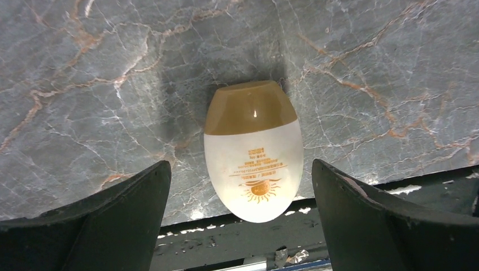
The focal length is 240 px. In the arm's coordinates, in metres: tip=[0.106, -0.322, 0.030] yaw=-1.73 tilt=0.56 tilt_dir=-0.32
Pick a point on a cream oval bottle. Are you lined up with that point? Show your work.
Cream oval bottle: at (253, 139)
Spot straight below the gripper: (240, 166)
Offset right in the picture ≈ 0.007 m
Offset up in the picture ≈ 0.019 m
Picture right, in the arm's axes = (cos(yaw), sin(yaw)) = (cos(-1.73), sin(-1.73)) = (-0.159, -0.987)
Picture up, in the arm's axes = (-sin(yaw), cos(yaw)) = (0.987, -0.159)
Move = offset right · picture right + offset up · picture up = 0.007 · (-0.159, -0.987) + 0.019 · (0.987, -0.159) = (0.018, -0.010) m
Target = tip + move = (0.106, -0.322) + (0.018, -0.010) = (0.124, -0.332) m
Length of the move = √(0.018² + (-0.010)²) = 0.021 m
Lined up (within 0.02 m)? 0.021 ≥ 0.02, so no
